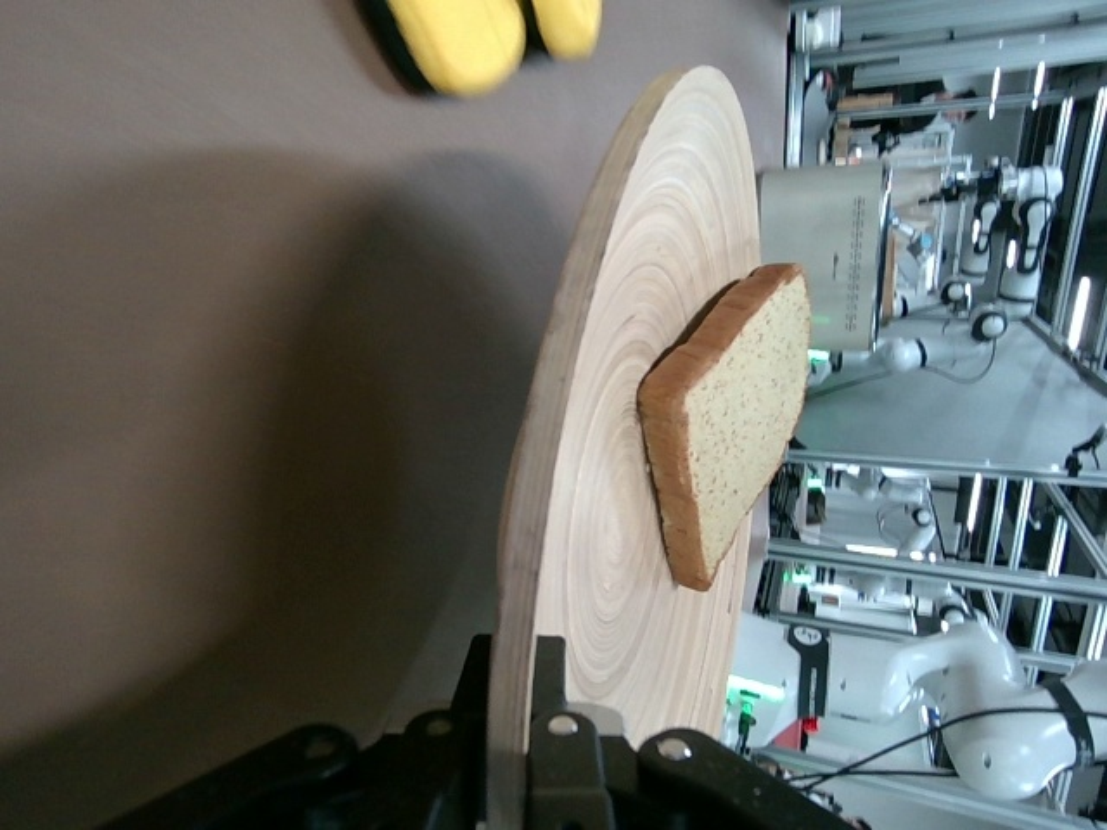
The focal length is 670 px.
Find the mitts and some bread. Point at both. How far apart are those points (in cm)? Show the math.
Mitts: at (476, 31), depth: about 20.9 cm
Bread: at (727, 417), depth: about 27.0 cm
Offset across the image: about 15.3 cm
Depth offset = 27.0 - 20.9 = 6.1 cm
Distance = sqrt(offset across the image^2 + depth offset^2) = sqrt(15.3^2 + 6.1^2) = 16.5 cm
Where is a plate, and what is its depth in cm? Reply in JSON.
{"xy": [597, 521], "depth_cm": 22.4}
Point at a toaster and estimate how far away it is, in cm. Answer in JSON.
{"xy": [822, 234], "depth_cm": 82.6}
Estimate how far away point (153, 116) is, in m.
0.131
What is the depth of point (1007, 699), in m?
0.798
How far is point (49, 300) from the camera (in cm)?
11.5
